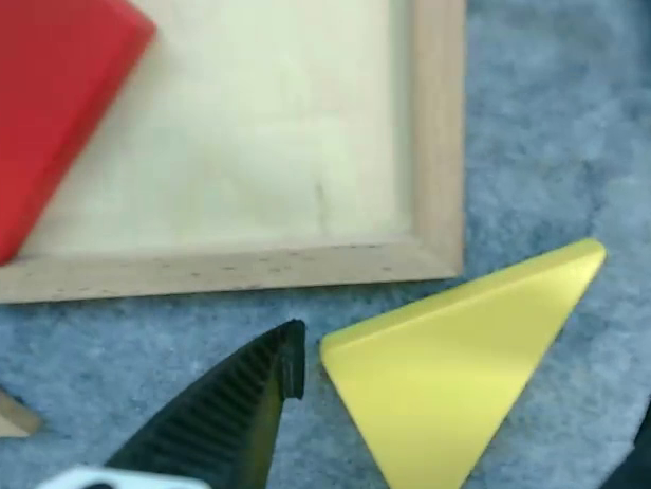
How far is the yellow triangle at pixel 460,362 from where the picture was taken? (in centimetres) 10.4 centimetres.
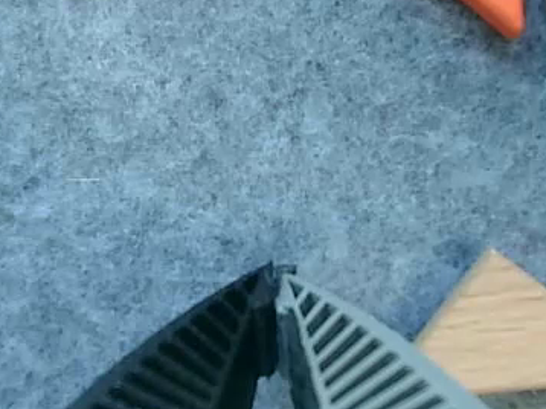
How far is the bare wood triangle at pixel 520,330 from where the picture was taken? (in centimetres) 11.4 centimetres.
